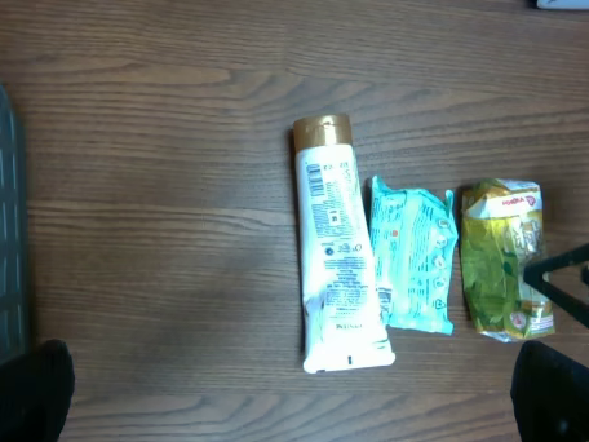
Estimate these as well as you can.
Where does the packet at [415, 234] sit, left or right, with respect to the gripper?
right
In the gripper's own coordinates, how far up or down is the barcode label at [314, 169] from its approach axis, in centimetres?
down by 4.2
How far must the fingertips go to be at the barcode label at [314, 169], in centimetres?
24.8
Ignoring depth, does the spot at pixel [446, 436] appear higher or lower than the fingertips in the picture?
Lower
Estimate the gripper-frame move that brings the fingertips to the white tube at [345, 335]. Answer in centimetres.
right by 4.9; down by 16.4; forward by 19.2
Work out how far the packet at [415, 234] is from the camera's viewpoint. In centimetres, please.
35.6
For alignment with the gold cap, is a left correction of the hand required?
No
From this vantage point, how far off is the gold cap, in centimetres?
33.3
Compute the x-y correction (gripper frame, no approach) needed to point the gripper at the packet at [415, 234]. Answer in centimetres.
right by 11.0; down by 9.9
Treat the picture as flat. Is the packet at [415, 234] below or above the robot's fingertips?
Above
